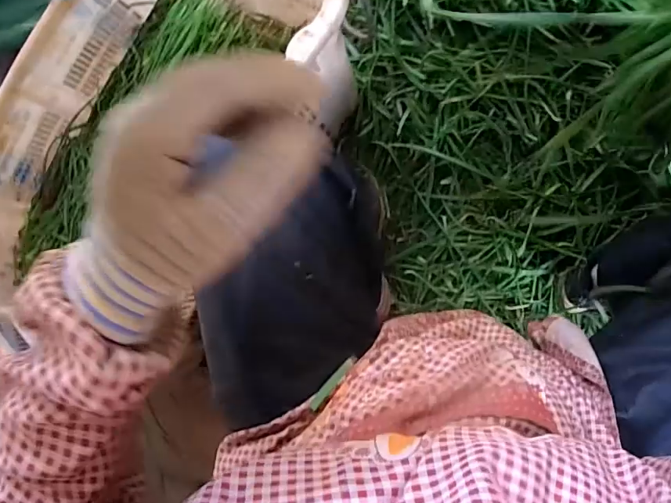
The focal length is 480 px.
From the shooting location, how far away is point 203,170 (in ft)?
0.580

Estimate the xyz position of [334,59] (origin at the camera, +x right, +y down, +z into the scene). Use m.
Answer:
(-0.008, -0.251, 0.598)

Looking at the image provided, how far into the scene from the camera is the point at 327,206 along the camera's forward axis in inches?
16.51

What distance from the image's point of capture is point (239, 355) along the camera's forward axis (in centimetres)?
37.9

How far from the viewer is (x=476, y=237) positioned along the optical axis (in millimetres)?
730

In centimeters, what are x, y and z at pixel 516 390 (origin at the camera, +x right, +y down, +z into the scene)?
(12.5, 9.9, 31.2)

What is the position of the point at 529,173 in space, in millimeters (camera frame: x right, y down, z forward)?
(296, -123, 691)

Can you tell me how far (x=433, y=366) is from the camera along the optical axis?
35.3 centimetres

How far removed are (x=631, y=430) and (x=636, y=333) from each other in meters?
0.099

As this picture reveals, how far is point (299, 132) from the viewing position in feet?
0.609

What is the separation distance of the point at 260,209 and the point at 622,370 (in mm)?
342

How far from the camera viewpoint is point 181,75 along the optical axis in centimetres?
16.6

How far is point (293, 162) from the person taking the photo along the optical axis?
0.188 metres

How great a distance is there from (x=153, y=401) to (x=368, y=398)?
0.715 m

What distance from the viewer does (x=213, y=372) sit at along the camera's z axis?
414 millimetres
